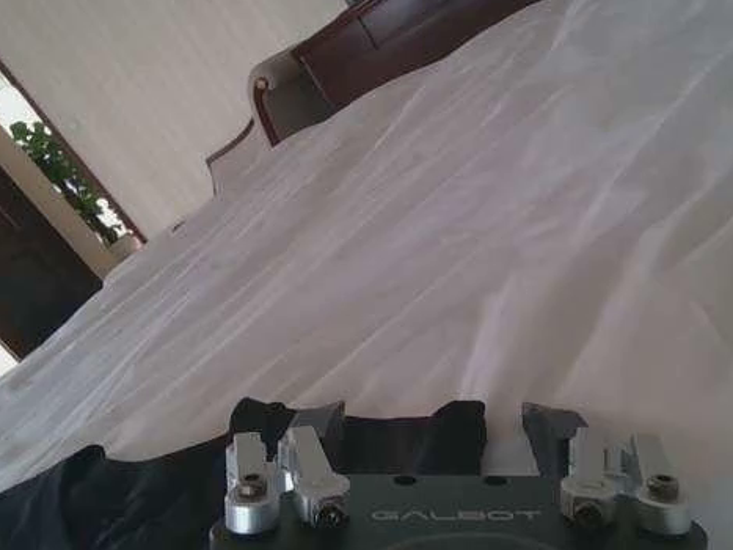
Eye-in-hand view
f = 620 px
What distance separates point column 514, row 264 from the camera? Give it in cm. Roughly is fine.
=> ~34 cm
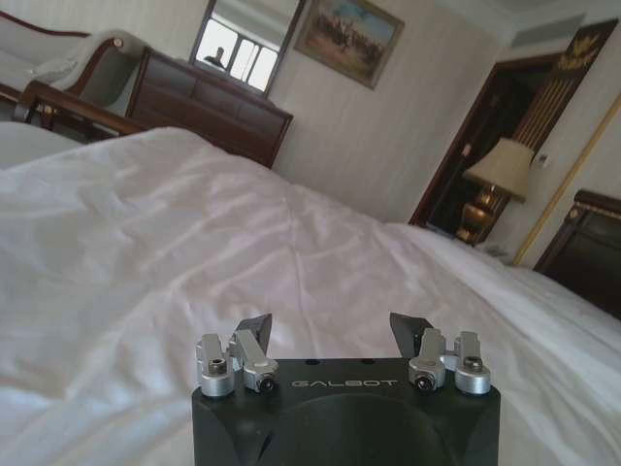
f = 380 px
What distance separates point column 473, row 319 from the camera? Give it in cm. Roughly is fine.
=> ~90 cm
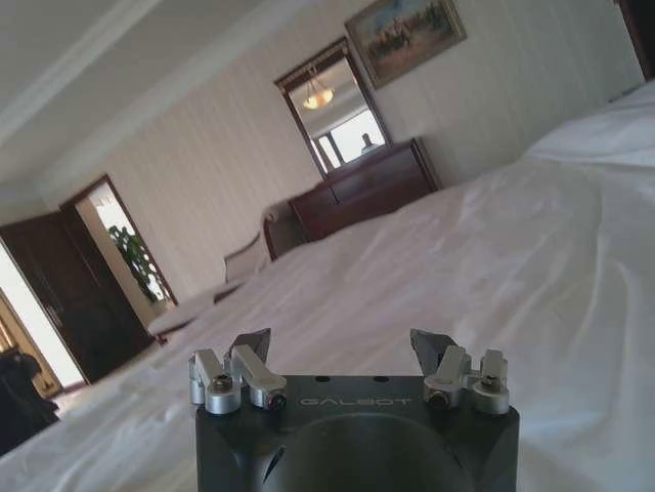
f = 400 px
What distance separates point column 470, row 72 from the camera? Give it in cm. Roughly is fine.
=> ~310 cm
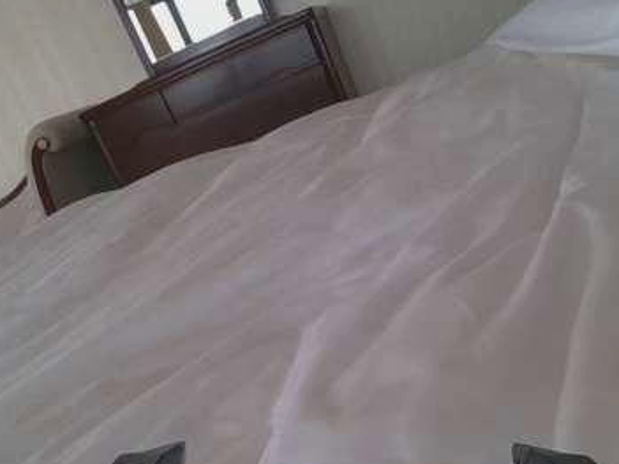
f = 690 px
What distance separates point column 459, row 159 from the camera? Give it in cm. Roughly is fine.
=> ~63 cm
